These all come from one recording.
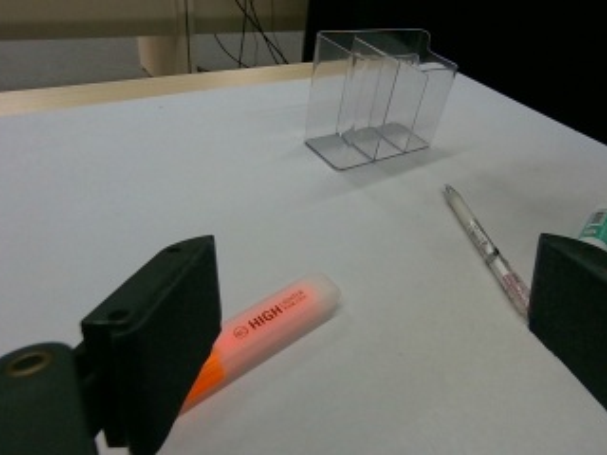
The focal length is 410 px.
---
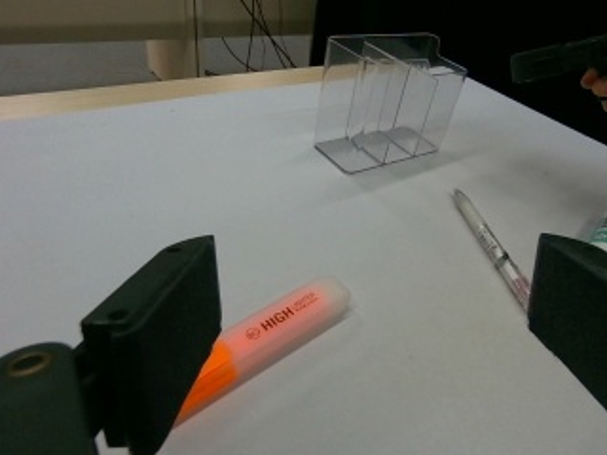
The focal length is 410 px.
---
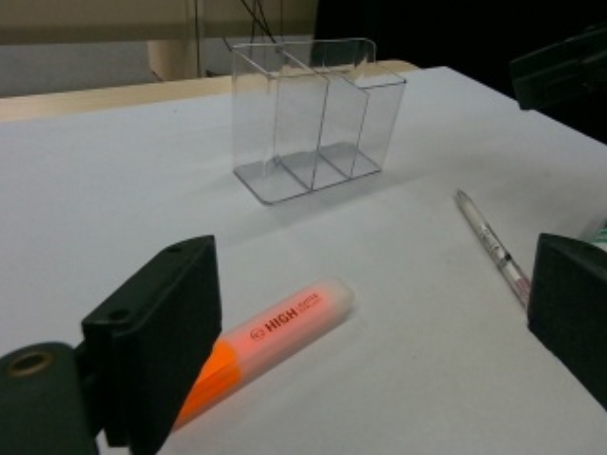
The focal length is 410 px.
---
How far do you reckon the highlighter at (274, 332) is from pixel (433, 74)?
55.4 cm
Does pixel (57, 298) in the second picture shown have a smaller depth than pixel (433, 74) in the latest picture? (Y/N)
Y
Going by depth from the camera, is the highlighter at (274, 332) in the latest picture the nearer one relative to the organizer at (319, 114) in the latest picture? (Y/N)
Y
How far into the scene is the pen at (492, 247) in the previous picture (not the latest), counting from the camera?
30.4 cm
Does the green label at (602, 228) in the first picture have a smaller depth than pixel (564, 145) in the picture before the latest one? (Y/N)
Y
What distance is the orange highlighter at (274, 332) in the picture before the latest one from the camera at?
21.9 cm
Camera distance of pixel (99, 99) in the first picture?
46.2 cm
